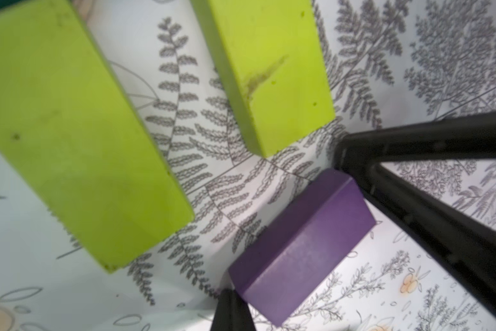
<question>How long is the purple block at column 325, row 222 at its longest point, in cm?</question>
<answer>6.0 centimetres.</answer>
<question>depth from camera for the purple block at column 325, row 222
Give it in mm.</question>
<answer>85 millimetres.</answer>
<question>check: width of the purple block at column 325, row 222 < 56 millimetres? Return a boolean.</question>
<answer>True</answer>
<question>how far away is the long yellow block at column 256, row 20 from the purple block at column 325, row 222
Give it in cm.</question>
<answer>6.9 centimetres.</answer>
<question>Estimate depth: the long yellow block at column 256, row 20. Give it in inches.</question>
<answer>2.3 inches.</answer>
